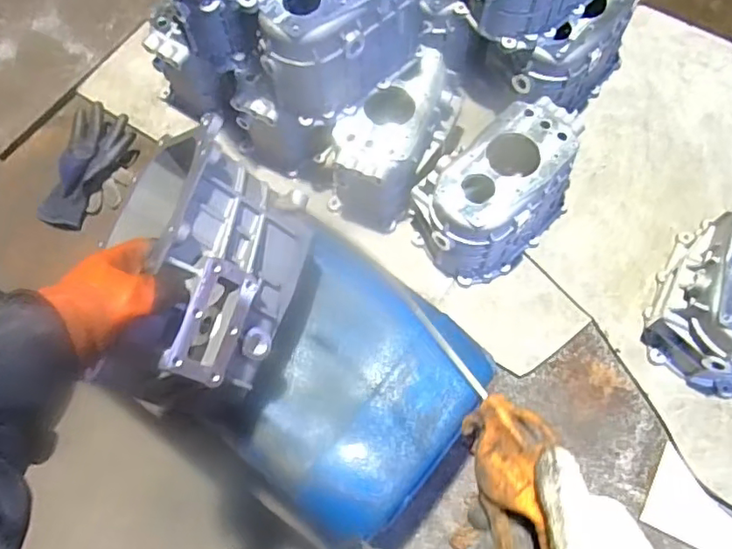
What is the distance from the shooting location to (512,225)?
85.8 cm

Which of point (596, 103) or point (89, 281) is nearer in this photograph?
point (89, 281)

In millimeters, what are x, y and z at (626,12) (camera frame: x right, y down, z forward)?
(422, -424, 956)

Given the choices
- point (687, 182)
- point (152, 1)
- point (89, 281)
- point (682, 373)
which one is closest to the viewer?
point (89, 281)

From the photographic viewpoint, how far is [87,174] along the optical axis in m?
0.996

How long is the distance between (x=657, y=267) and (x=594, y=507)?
74.4 cm

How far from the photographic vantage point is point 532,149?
84.6 centimetres

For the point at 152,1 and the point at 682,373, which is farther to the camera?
the point at 152,1

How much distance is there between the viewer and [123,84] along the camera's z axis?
1081mm

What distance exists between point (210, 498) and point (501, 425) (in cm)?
105.6

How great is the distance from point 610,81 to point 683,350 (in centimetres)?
53.0

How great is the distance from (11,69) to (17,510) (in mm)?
1030

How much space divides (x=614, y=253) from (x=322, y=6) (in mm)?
588

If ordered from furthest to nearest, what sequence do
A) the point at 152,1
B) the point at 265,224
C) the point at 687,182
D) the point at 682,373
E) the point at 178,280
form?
the point at 152,1 → the point at 687,182 → the point at 682,373 → the point at 265,224 → the point at 178,280

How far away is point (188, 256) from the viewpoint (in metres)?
0.531

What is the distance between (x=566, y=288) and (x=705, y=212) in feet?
0.908

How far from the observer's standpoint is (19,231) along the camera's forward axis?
1.050m

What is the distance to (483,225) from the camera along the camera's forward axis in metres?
0.819

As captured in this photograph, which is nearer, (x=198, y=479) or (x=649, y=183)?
(x=649, y=183)

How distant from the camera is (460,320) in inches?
36.85

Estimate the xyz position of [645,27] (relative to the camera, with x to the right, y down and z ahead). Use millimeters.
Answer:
(543, -479, 1146)

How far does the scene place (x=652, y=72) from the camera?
1097 mm

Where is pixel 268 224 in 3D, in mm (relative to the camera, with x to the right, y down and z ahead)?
(-101, -52, 614)
